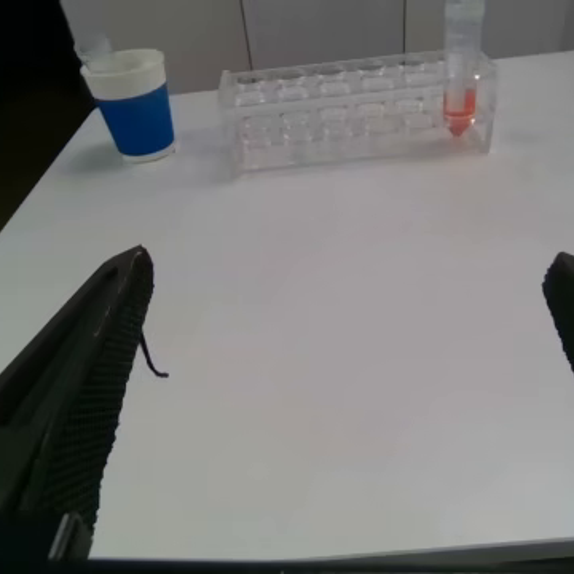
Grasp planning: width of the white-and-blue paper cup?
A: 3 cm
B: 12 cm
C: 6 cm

C: 6 cm

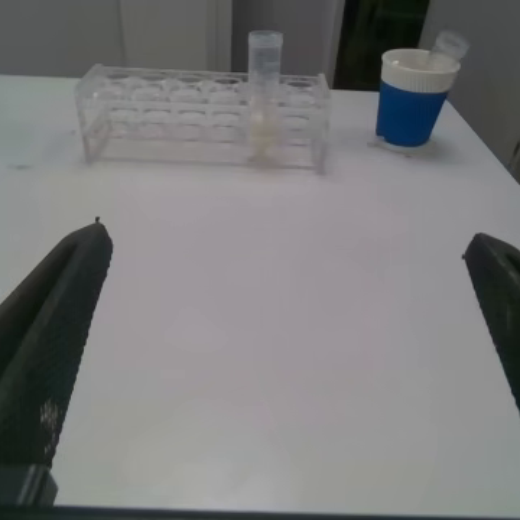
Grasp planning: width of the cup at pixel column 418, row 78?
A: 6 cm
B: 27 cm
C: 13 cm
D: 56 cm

A: 6 cm

